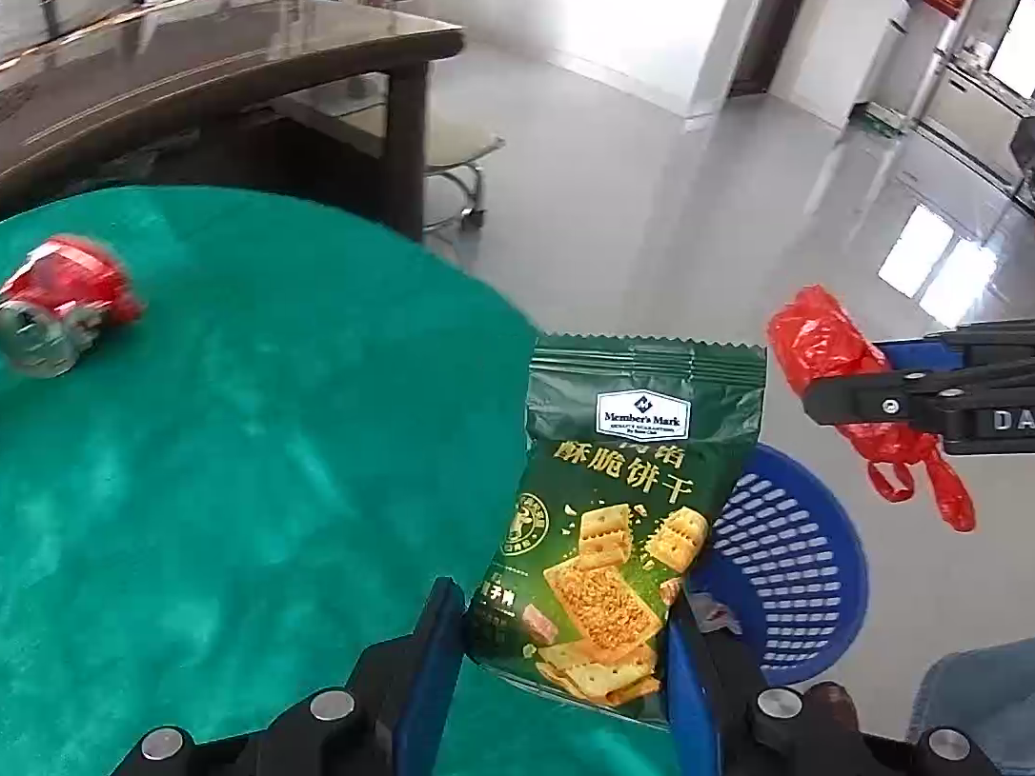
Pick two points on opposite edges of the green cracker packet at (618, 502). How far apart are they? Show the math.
Actual size ≈ 7.1 cm
Endpoints: (570, 700), (659, 339)
Apparent size = sqrt((659 - 570)^2 + (700 - 339)^2) = 372 px
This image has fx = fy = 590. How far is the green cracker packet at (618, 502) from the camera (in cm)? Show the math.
Depth = focal length * actual size / apparent size = 590 * 7.1 / 372 = 11.3 cm
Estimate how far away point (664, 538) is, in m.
0.10
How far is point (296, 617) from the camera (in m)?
0.18
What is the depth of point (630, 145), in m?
1.66
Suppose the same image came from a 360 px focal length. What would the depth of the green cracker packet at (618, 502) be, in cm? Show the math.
Depth = focal length * actual size / apparent size = 360 * 7.1 / 372 = 6.9 cm
